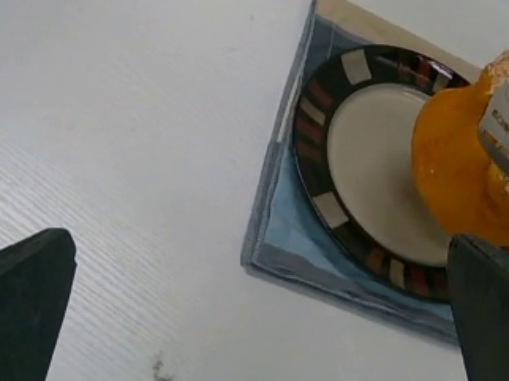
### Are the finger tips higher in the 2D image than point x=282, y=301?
yes

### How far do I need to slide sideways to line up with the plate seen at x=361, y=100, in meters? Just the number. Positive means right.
+0.069

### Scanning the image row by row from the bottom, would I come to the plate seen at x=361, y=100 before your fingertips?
no

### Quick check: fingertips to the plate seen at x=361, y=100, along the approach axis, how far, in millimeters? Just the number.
278

